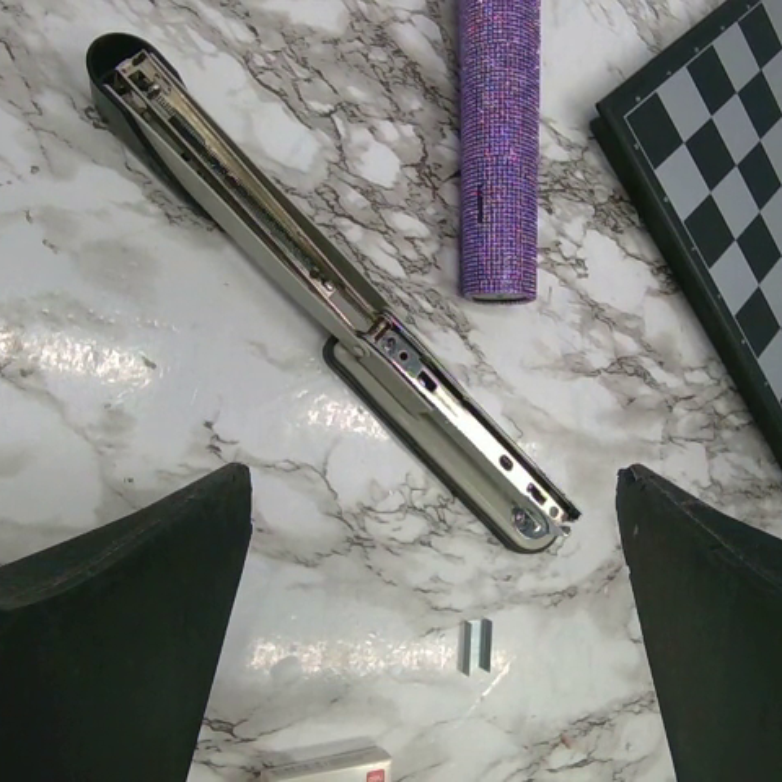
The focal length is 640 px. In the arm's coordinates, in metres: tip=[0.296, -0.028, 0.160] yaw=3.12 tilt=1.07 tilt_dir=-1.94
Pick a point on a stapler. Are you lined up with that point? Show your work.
Stapler: at (311, 269)
Going straight down, the gripper lands at: (270, 471)
Offset right in the picture ~ 0.008 m
Offset up in the picture ~ 0.083 m
Picture right, in the arm's axes = (cos(yaw), sin(yaw)) = (cos(3.12), sin(3.12)) = (-1.000, 0.022)
Picture up, in the arm's axes = (-sin(yaw), cos(yaw)) = (-0.022, -1.000)
Move = offset right * picture right + offset up * picture up = 0.008 * (-1.000, 0.022) + 0.083 * (-0.022, -1.000) = (-0.010, -0.083) m
Target = tip + move = (0.296, -0.028) + (-0.010, -0.083) = (0.286, -0.111) m
Distance to move = sqrt((-0.010)**2 + (-0.083)**2) = 0.084 m
Lined up (within 0.02 m)? 0.084 >= 0.02, so no
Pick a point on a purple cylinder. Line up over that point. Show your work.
Purple cylinder: at (499, 147)
Going straight down, the gripper lands at: (270, 471)
Offset right in the picture ~ 0.093 m
Offset up in the picture ~ 0.151 m
Picture right, in the arm's axes = (cos(yaw), sin(yaw)) = (cos(3.12), sin(3.12)) = (-1.000, 0.022)
Picture up, in the arm's axes = (-sin(yaw), cos(yaw)) = (-0.022, -1.000)
Move = offset right * picture right + offset up * picture up = 0.093 * (-1.000, 0.022) + 0.151 * (-0.022, -1.000) = (-0.096, -0.149) m
Target = tip + move = (0.296, -0.028) + (-0.096, -0.149) = (0.200, -0.177) m
Distance to move = sqrt((-0.096)**2 + (-0.149)**2) = 0.177 m
Lined up to begin with (within 0.02 m)? 0.177 >= 0.02, so no
